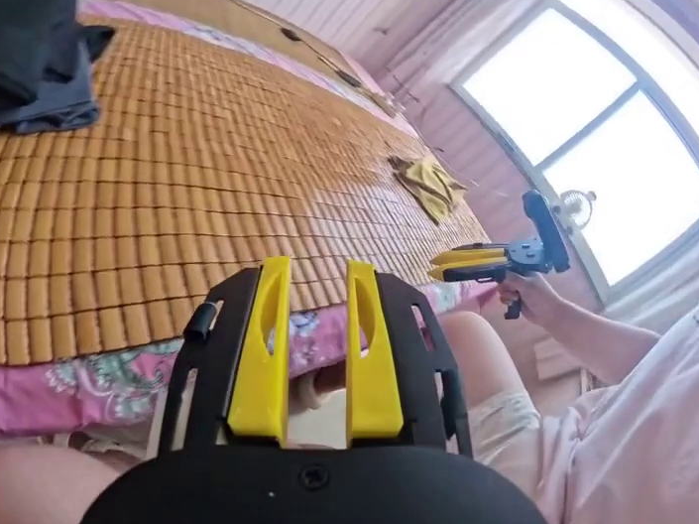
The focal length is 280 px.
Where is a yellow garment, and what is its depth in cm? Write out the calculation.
Location: (425, 180)
Endpoints: (404, 158), (455, 209)
Span in pixels = √((455 - 404)² + (209 - 158)²) = 72 px
Real span ≈ 24.5 cm
Depth = focal length · real span / span in pixels = 280 · 24.5 / 72 = 95.3 cm
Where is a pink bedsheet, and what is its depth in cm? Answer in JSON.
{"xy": [121, 388], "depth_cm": 19.8}
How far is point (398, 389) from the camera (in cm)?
6.9
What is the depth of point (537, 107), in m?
1.519
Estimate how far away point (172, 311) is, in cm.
25.1
